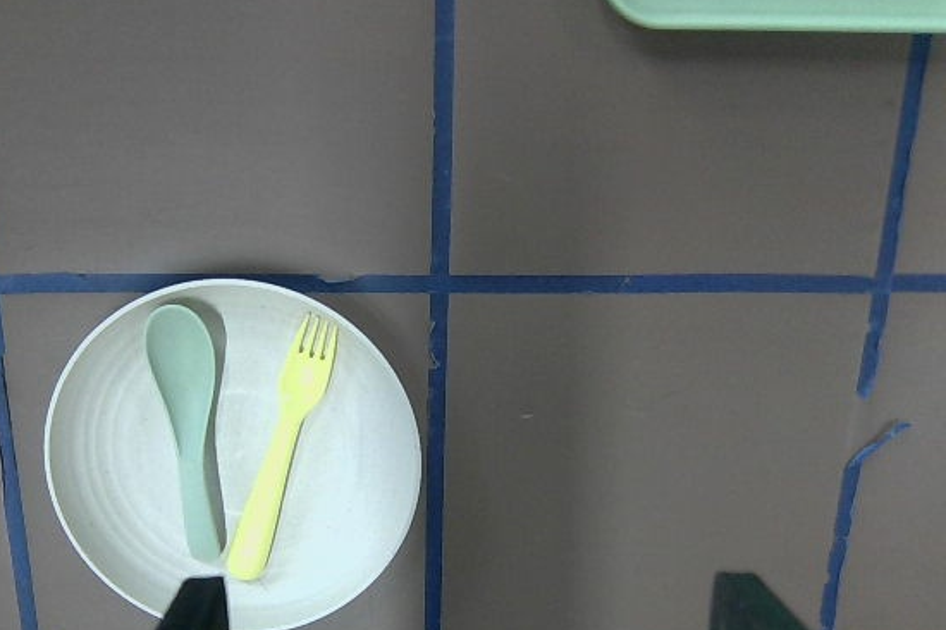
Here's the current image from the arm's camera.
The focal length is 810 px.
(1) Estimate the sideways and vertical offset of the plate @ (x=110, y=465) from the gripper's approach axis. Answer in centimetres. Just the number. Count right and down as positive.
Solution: [-18.7, 5.8]
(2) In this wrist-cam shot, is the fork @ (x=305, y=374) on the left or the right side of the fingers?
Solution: left
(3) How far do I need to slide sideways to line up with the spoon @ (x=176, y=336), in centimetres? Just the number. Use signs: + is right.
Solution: -14.2
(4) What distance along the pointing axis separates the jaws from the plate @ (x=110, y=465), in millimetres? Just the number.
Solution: 286
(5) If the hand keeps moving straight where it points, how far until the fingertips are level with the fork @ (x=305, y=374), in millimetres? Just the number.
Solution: 277
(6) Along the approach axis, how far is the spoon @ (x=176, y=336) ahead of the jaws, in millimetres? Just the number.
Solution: 276
